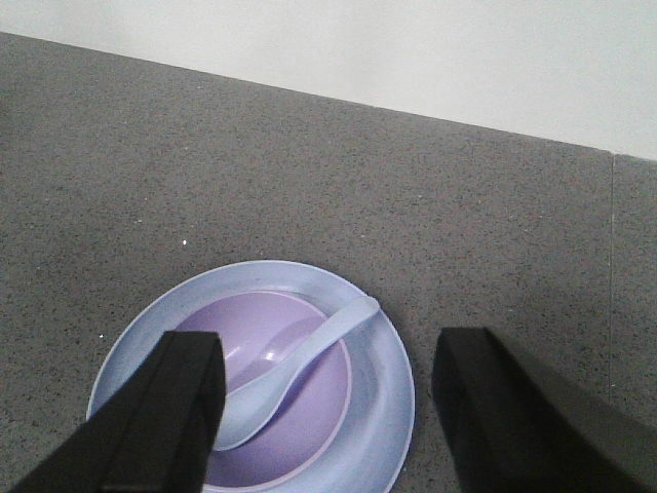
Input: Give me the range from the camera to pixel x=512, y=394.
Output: About 9.0 centimeters.
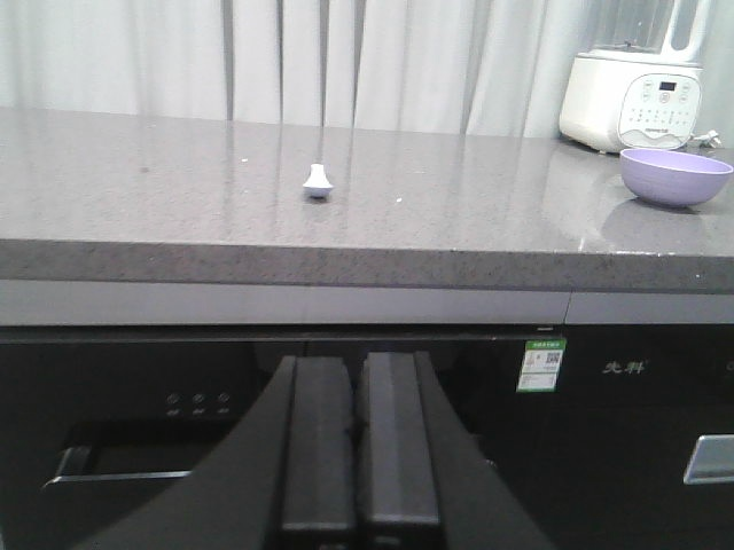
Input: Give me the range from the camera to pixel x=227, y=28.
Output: About 107.0 centimeters.
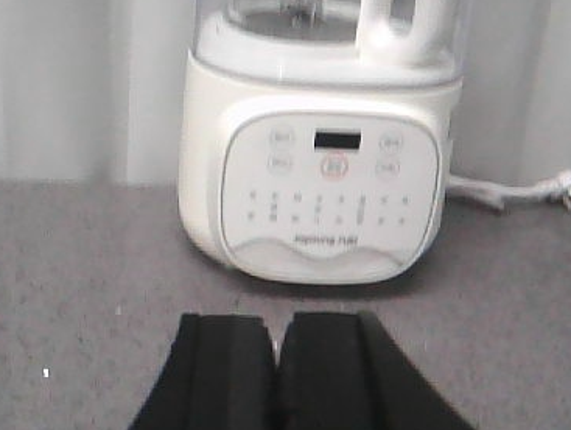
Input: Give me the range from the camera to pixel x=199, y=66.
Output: About 51.8 centimeters.
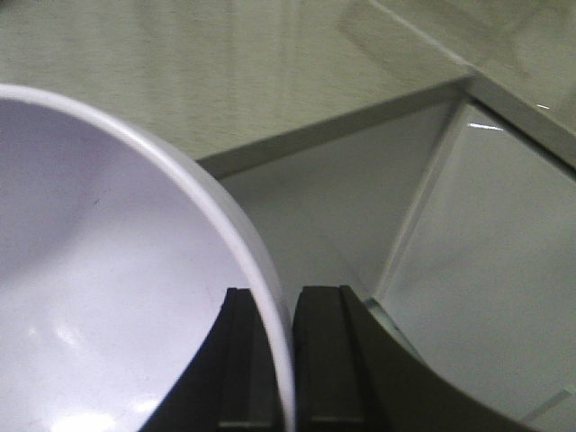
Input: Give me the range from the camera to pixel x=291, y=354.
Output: About 9.0 centimeters.
